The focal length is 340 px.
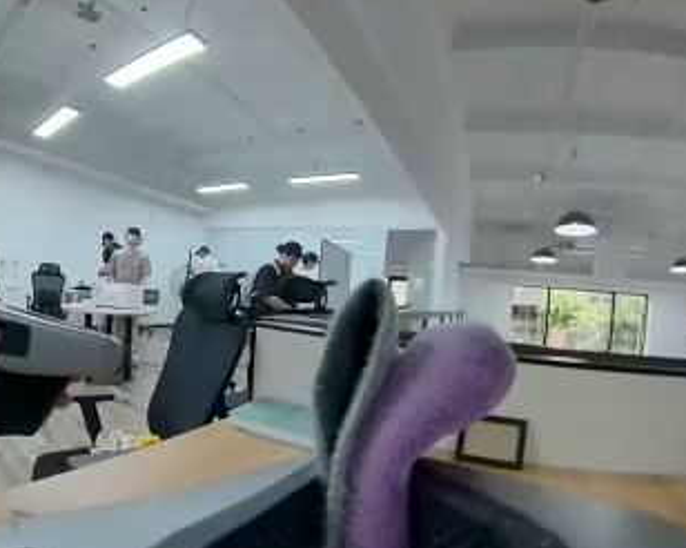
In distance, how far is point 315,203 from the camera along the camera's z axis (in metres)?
5.83

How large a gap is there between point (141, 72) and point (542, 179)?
16.845ft

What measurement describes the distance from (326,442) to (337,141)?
5275 millimetres

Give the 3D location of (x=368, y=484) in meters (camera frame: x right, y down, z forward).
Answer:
(0.006, 0.054, 0.077)

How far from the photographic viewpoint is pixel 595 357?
645mm

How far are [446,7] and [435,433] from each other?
3.41 metres

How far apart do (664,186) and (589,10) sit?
3422 millimetres

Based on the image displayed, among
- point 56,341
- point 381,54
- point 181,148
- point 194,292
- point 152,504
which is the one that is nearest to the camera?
point 152,504

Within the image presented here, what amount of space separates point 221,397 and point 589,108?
4.48 meters

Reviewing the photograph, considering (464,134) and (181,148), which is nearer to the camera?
(464,134)

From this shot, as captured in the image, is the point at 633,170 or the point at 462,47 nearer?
the point at 462,47

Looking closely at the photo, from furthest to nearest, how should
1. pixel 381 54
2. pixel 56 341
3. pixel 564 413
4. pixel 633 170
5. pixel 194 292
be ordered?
pixel 633 170, pixel 381 54, pixel 194 292, pixel 564 413, pixel 56 341

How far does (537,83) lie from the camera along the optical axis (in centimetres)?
300.3

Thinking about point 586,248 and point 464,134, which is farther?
point 586,248

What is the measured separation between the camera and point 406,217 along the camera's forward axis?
17.512 ft

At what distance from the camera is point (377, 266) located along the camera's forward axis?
210.30 inches

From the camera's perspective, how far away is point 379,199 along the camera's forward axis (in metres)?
5.50

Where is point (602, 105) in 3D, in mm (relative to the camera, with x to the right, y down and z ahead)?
(2912, -1955, 2982)

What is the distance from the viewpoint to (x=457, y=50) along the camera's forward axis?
284.8cm

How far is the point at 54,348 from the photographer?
0.16 metres

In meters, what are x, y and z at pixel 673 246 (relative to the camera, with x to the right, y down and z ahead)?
(6.034, -0.577, 4.544)

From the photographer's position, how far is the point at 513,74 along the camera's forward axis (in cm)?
297.8

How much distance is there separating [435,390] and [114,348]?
20.2cm
